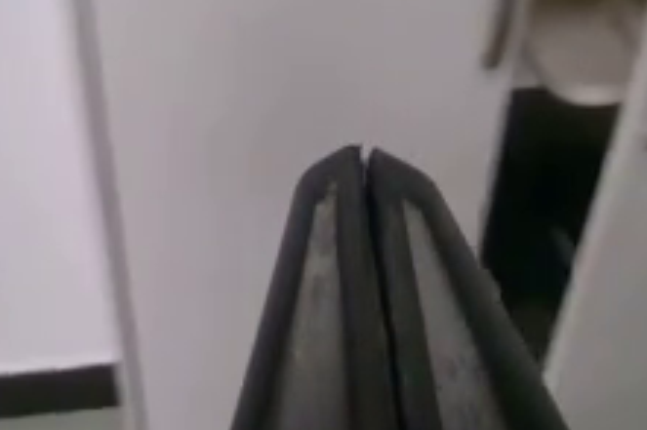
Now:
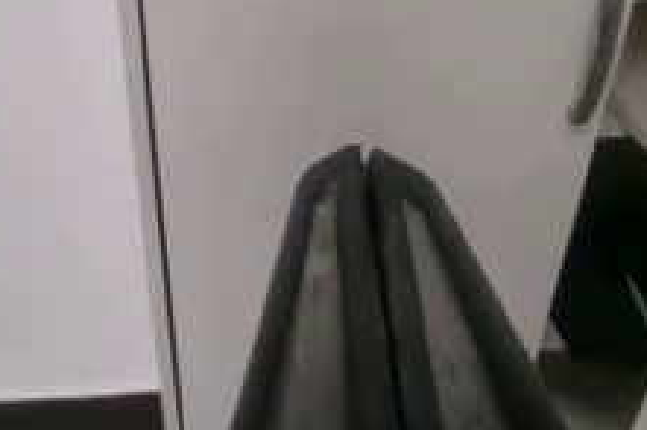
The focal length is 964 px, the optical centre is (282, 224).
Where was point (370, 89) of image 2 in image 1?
[296, 38]
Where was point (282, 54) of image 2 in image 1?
[213, 6]
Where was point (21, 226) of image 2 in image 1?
out of view
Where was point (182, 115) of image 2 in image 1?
[122, 67]
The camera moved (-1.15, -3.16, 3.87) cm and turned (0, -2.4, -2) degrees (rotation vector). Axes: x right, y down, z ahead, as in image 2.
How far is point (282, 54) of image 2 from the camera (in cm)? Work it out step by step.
Match in image 1: (213, 6)
Lens distortion: small
Corrected for the turn = (213, 6) rotated by (0, 2.4, 2) degrees = (261, 5)
Disparity in y = 5 − 54 = -49 px
Pixels from centre = 5 − 224 = -219 px
Depth = (focal length × move down − pixels from centre × move ahead) / disparity = (964 × (-3.16) − (-219) × 3.87) / (-49) = (-3046.24 − (-847.53)) / (-49) = -2198.71 / (-49) = 44.9 cm
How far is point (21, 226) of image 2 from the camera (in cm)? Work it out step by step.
Match in image 1: out of view, so can't triangulate
Depth ≈ 87.1 cm
